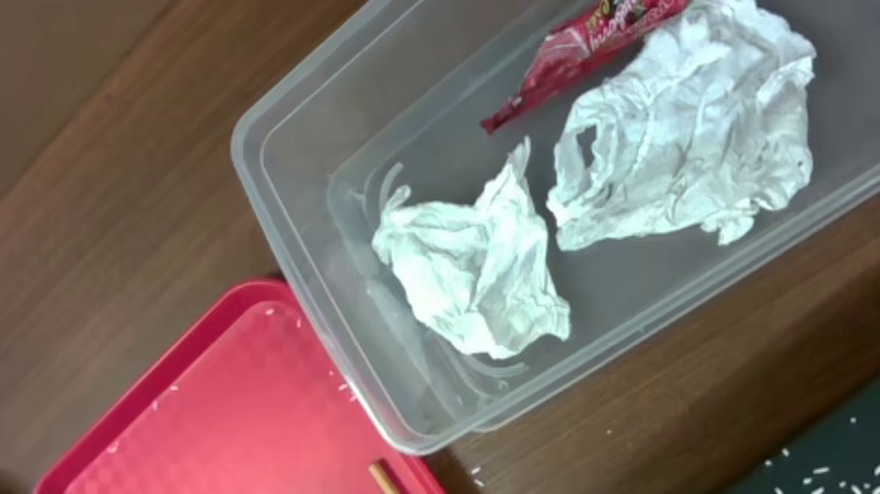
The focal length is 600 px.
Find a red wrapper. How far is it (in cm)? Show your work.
Pixel: (583, 43)
Edge pixels: (564, 25), (594, 69)
Span in pixels = sqrt((594 - 564)^2 + (69 - 25)^2) = 53 px
True span ≈ 3.0 cm
Distance = focal length * true span / span in pixels = 600 * 3.0 / 53 = 34.0 cm
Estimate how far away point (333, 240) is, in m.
0.363
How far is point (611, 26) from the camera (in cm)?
31.1
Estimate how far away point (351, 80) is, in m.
0.289
